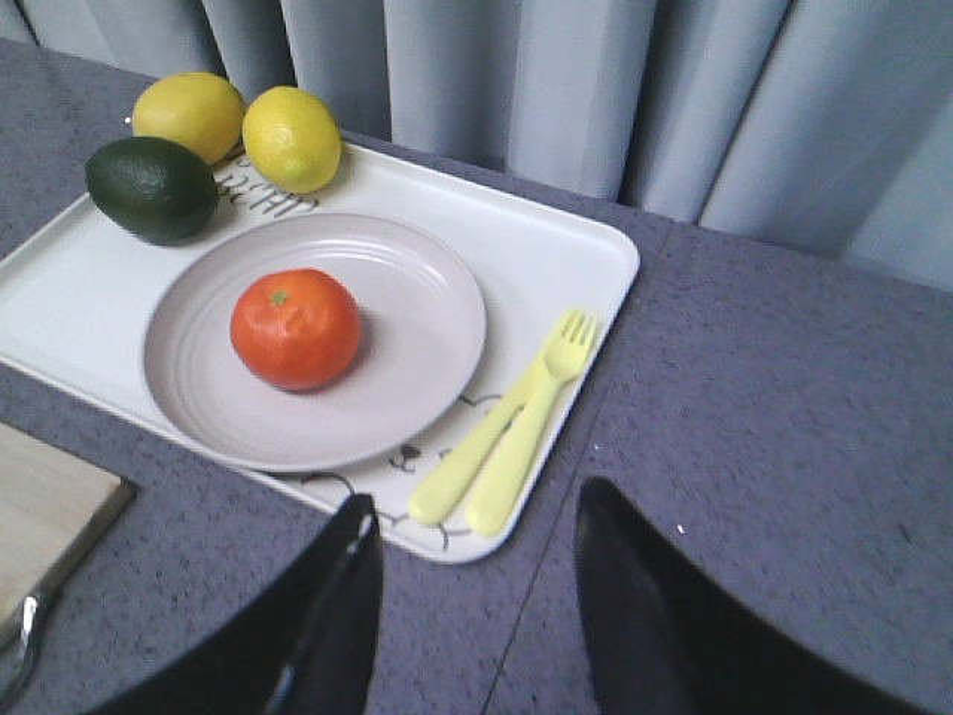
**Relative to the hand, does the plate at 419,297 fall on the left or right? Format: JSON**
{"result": "left"}

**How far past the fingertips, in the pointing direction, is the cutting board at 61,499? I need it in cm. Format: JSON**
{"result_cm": 23.1}

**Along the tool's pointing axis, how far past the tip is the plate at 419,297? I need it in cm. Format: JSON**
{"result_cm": 37.2}

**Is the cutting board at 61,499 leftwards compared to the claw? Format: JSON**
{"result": true}

